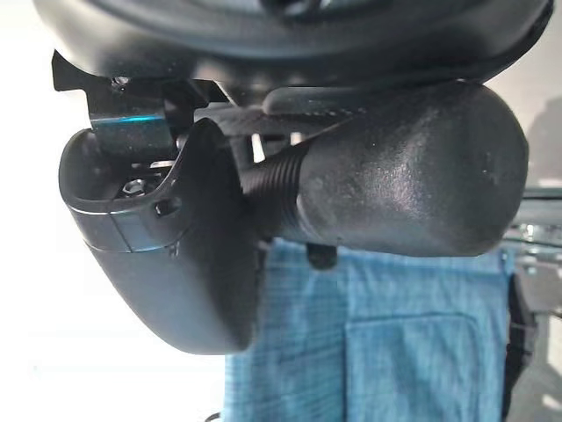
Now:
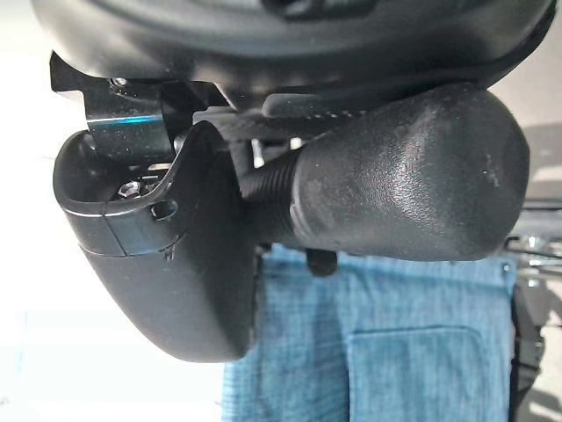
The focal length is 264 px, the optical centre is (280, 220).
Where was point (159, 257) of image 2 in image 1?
moved
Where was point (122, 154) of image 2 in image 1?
on the gripper
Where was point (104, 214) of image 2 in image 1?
moved
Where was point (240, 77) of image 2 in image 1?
on the gripper
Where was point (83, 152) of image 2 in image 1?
on the gripper
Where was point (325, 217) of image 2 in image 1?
moved
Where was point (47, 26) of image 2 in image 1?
on the gripper
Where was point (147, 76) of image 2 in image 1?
on the gripper
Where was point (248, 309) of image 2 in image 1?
on the gripper
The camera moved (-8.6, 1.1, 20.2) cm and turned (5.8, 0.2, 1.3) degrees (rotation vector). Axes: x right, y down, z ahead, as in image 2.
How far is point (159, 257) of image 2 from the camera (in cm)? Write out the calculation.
Match in image 1: it moved, so can't triangulate
Depth: about 6.0 cm
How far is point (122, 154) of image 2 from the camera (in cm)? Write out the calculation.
Match in image 1: it moves with the camera, so can't triangulate
Depth: about 6.2 cm
